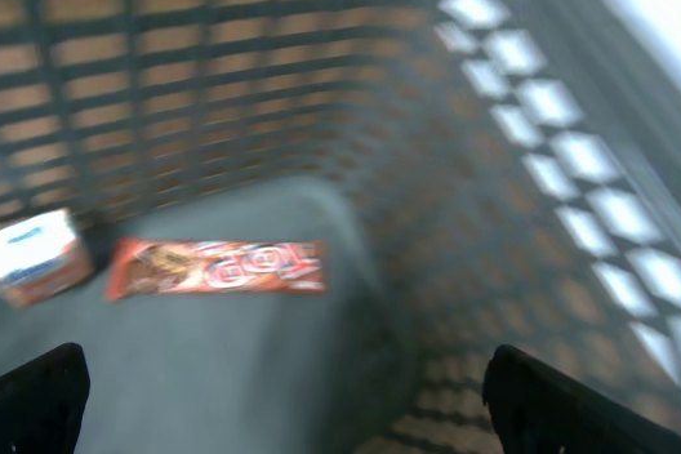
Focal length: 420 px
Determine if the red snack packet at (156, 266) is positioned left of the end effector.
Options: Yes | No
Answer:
Yes
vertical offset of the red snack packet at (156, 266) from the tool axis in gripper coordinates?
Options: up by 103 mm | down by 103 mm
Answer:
down by 103 mm
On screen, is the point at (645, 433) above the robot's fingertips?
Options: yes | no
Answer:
no
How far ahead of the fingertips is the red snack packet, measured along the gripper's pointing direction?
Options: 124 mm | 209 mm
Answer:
209 mm
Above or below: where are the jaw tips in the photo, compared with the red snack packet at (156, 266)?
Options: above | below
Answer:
below
